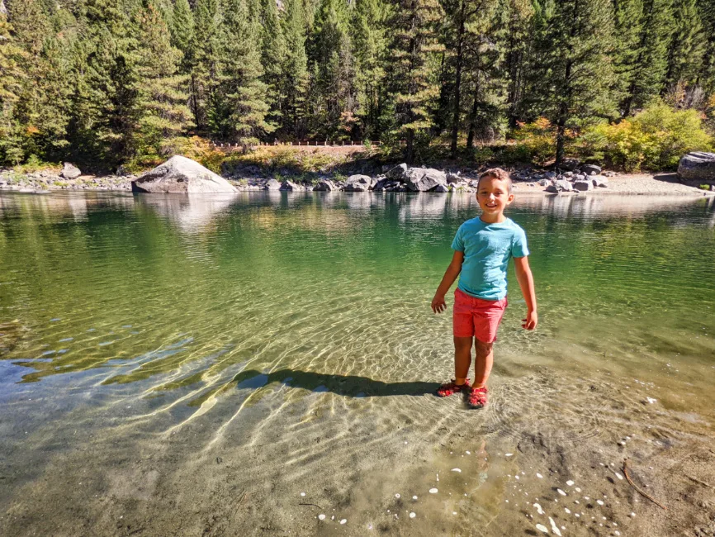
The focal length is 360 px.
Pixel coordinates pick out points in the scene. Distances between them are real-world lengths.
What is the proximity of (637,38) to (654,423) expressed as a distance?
2474 inches

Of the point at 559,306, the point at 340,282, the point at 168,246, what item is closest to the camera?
the point at 559,306

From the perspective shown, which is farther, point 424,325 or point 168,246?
point 168,246

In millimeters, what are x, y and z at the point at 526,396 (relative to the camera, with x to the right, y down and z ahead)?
(1795, 1356, 3816)

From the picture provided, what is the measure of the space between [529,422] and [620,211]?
935 inches

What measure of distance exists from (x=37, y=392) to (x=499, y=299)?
4939 millimetres

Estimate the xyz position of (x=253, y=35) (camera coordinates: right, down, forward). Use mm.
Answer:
(-17295, -38794, 59906)

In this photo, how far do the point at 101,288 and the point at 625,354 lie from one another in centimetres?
941

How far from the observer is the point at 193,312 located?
630 cm

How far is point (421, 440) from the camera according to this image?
3172mm

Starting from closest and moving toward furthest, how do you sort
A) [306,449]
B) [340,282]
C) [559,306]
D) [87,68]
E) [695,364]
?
[306,449] → [695,364] → [559,306] → [340,282] → [87,68]

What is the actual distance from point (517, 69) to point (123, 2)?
69.3 meters

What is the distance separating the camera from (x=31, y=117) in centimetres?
4978

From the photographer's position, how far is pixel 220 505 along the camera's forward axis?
2521 millimetres

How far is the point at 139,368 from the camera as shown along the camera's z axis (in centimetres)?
441

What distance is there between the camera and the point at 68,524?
236 centimetres

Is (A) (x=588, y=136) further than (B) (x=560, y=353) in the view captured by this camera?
Yes

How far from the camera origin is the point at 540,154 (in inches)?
1673

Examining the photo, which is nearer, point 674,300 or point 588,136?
point 674,300

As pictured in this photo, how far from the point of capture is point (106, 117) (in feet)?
173

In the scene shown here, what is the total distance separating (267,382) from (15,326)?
181 inches

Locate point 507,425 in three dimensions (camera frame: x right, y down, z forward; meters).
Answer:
(1.40, 1.46, 3.35)

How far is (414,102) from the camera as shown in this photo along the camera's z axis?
43.2m
